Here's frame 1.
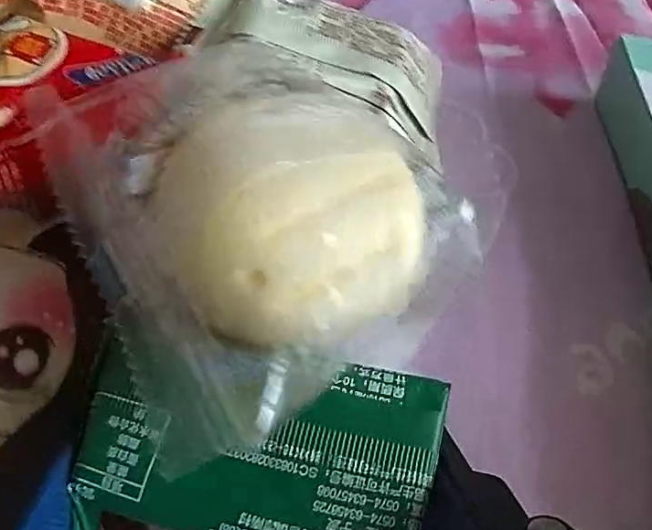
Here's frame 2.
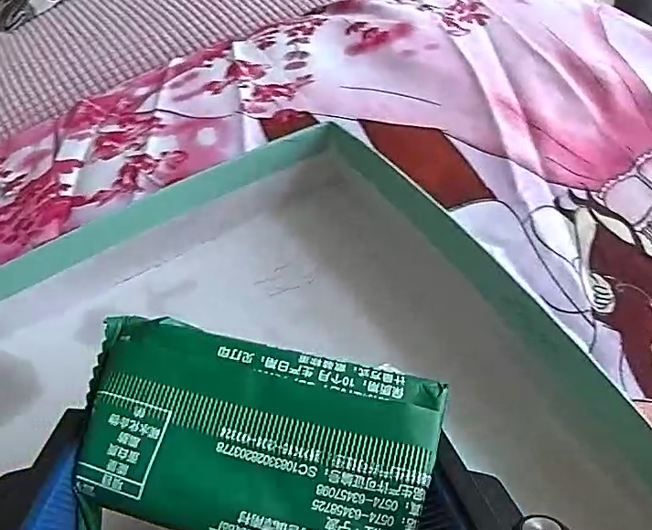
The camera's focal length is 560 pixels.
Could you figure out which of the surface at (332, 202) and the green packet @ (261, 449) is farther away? The surface at (332, 202)
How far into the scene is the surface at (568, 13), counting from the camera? 13.4 inches
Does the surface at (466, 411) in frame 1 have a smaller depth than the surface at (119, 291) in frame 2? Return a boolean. True
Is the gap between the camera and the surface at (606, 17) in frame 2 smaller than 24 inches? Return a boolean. True
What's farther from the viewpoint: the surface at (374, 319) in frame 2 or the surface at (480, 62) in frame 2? The surface at (480, 62) in frame 2
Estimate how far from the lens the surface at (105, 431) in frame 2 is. 3.9 inches
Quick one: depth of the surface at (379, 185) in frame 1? 4.1 inches
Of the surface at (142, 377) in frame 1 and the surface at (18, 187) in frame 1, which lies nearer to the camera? The surface at (142, 377) in frame 1
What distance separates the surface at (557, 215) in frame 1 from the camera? 6.4 inches
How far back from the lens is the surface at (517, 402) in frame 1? 5.1 inches
